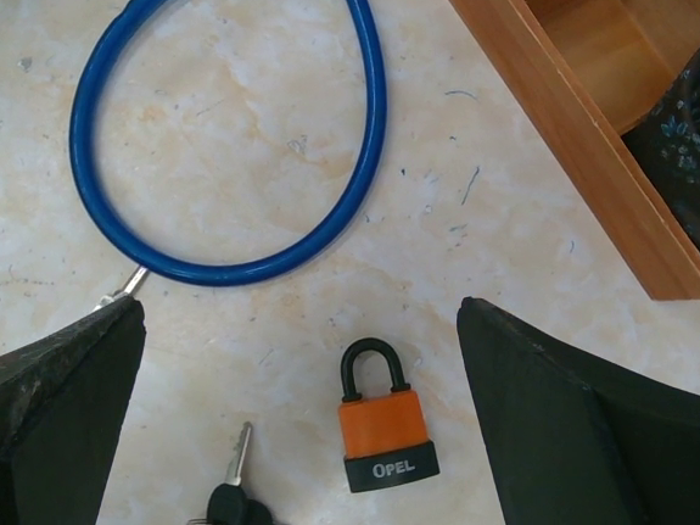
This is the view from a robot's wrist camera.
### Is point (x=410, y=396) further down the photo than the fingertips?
yes

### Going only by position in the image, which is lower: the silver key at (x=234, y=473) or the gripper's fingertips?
the silver key at (x=234, y=473)

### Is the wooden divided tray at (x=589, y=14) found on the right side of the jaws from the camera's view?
yes

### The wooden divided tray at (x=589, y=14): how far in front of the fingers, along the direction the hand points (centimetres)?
about 22.3cm

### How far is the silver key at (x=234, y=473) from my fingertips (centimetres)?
about 16.6cm

